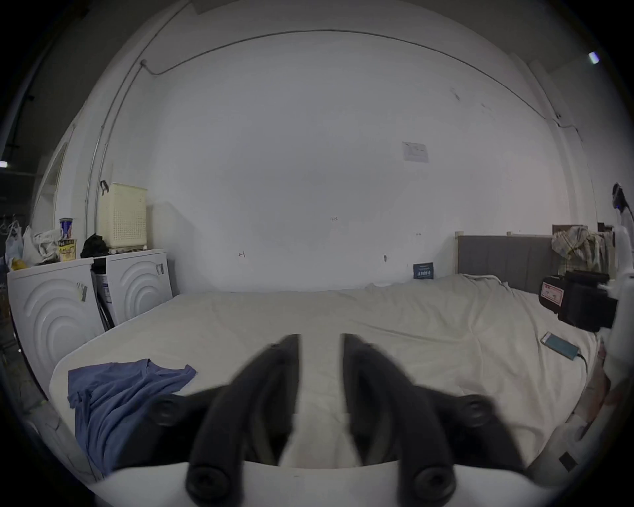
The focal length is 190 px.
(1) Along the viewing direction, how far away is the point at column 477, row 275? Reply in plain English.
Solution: Depth: 877 millimeters.
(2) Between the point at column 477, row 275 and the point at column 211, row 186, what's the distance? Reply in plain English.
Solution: Close to 1902 millimeters.
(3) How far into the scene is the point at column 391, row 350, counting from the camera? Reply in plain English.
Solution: The camera is 464 millimeters from the point at column 391, row 350.
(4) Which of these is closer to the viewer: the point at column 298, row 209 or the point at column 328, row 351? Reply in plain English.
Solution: Should be the point at column 328, row 351.
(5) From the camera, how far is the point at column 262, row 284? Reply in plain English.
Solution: Close to 1238 millimeters.
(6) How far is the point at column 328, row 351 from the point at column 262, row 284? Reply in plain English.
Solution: My estimate is 849 millimeters.
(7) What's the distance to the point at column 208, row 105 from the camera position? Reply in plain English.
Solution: 1121 millimeters.
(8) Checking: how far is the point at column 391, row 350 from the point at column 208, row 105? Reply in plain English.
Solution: Roughly 2069 millimeters.
